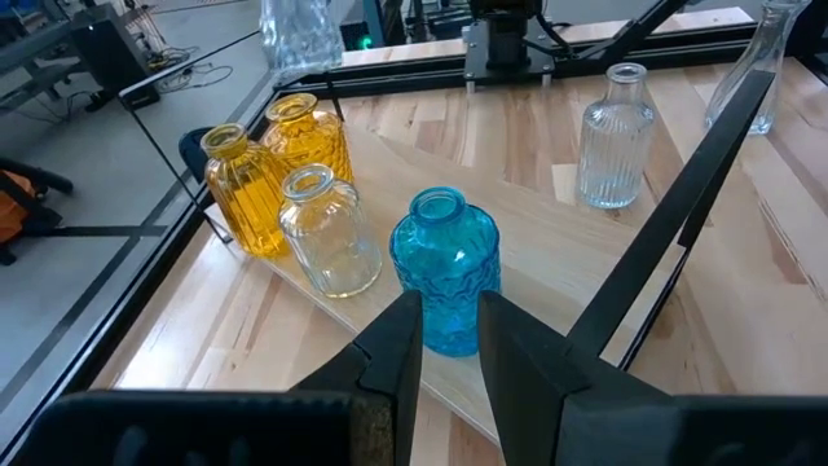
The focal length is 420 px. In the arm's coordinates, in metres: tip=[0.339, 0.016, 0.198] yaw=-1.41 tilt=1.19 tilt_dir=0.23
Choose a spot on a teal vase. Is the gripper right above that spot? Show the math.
Teal vase: at (445, 269)
Going straight down, the gripper lands: below the picture
Error right in the picture: about -0.009 m
Error up in the picture: about 0.084 m
Picture right, in the arm's axes = (cos(yaw), sin(yaw)) = (cos(-1.41), sin(-1.41)) = (0.160, -0.987)
Picture up, in the arm's axes = (-sin(yaw), cos(yaw)) = (0.987, 0.160)
Move = error right * picture right + error up * picture up = -0.009 * (0.160, -0.987) + 0.084 * (0.987, 0.160) = (0.081, 0.022) m
Goal = tip + move = (0.339, 0.016) + (0.081, 0.022) = (0.420, 0.038) m
Length of the move = sqrt(0.081^2 + 0.022^2) = 0.084 m
Lined up (within 0.02 m)? 0.084 >= 0.02, so no
